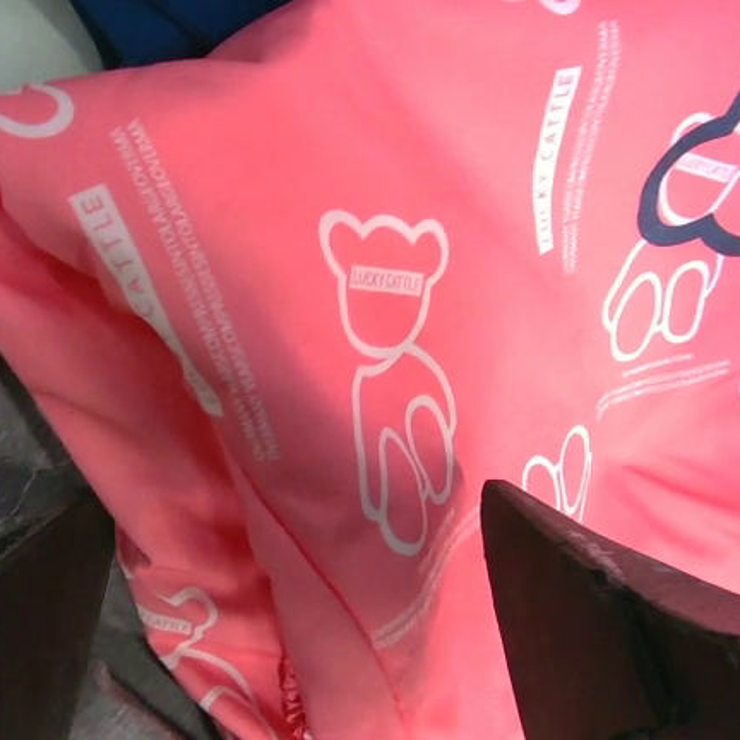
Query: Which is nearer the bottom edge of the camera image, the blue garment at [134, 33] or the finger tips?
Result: the finger tips
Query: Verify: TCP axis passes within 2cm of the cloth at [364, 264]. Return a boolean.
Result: false
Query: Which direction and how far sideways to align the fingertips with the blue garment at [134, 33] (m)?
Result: left 0.027m
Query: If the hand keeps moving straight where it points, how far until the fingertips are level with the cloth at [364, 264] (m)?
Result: approximately 0.015m
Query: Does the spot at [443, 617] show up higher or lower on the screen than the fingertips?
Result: lower
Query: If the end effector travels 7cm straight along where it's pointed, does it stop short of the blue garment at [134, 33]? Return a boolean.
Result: false
